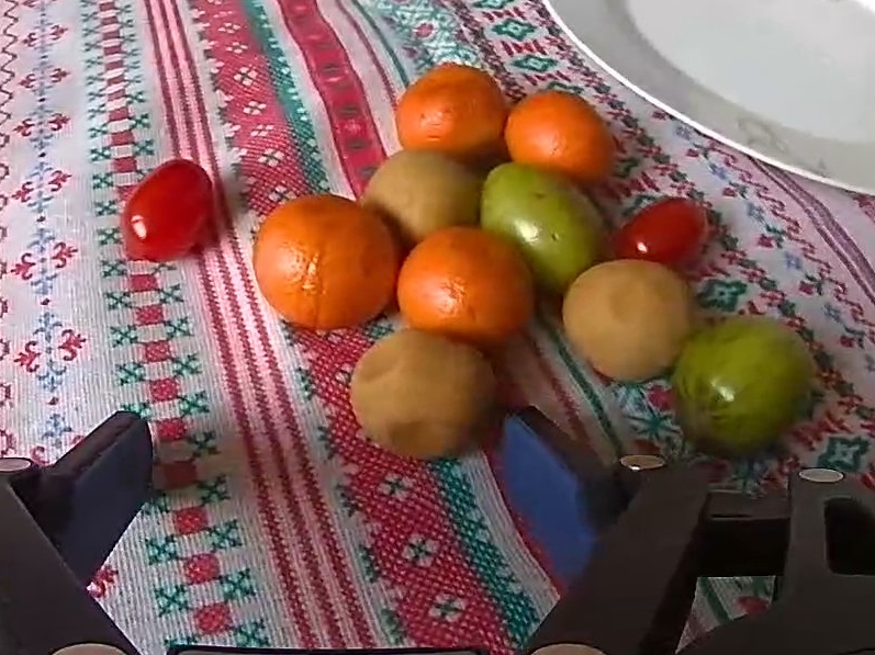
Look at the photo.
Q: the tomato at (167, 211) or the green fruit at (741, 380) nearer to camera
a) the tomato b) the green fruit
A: b) the green fruit
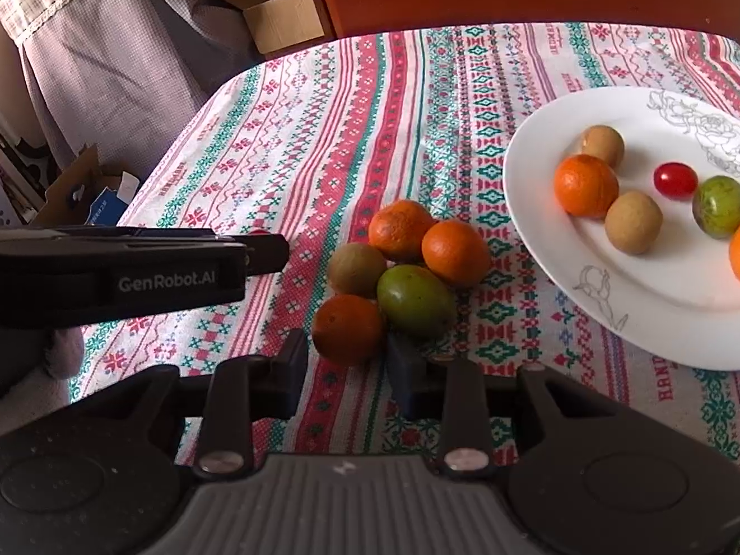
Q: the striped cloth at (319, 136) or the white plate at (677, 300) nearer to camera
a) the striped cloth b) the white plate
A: b) the white plate
